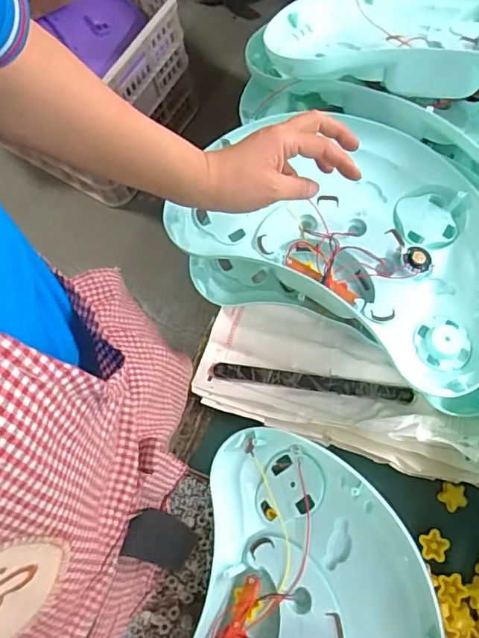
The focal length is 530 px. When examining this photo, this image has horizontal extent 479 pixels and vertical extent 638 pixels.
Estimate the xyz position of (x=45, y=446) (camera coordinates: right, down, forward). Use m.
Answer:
(-0.066, 0.043, 0.188)

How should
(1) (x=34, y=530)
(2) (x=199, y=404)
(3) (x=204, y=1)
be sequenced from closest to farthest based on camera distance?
(1) (x=34, y=530), (2) (x=199, y=404), (3) (x=204, y=1)

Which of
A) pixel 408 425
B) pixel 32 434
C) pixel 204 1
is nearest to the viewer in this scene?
pixel 32 434

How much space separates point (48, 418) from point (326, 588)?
0.35 metres

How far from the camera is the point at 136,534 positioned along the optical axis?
347mm

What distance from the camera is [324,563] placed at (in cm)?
44.9

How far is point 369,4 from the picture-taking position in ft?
1.95

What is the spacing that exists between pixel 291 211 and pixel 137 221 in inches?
37.33

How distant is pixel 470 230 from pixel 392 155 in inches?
4.38

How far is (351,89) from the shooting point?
21.01 inches

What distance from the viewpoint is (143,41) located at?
1136 mm

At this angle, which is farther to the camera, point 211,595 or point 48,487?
point 211,595

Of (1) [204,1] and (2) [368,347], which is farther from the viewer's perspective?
(1) [204,1]

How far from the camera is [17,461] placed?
0.17m

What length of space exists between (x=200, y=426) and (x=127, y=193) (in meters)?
0.95

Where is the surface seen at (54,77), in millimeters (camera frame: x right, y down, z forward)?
(-119, -156, 339)

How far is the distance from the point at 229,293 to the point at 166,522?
0.24m

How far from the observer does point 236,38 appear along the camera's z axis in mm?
1628

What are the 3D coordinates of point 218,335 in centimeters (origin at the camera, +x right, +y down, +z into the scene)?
(-2.2, 1.7, 56.8)

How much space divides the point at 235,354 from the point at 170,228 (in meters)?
0.15

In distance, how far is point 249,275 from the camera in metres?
0.57

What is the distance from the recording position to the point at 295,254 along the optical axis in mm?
540

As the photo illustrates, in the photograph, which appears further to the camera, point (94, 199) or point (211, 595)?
point (94, 199)
